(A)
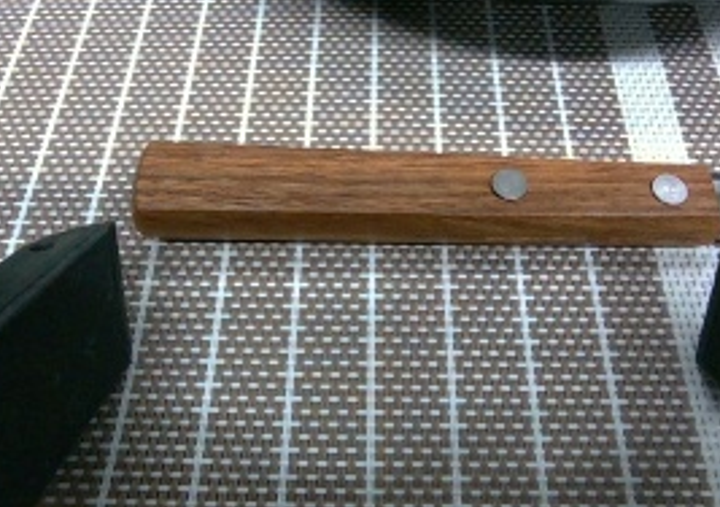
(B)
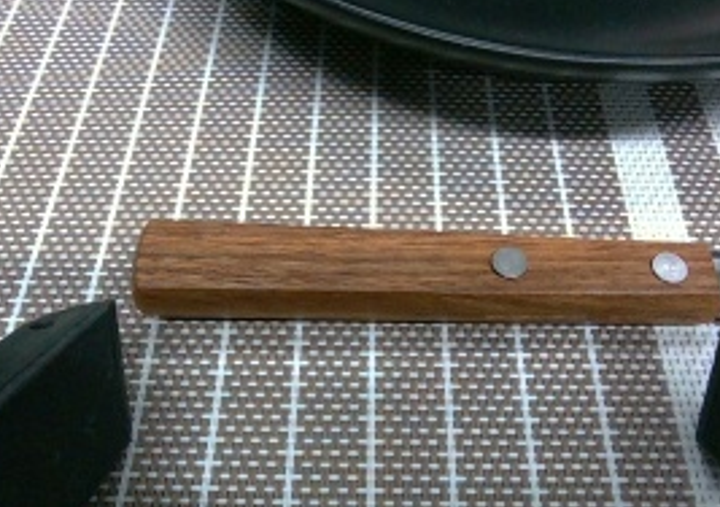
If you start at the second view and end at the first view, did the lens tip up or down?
down

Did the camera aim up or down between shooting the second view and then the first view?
down

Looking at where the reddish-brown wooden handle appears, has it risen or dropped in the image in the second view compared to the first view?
dropped

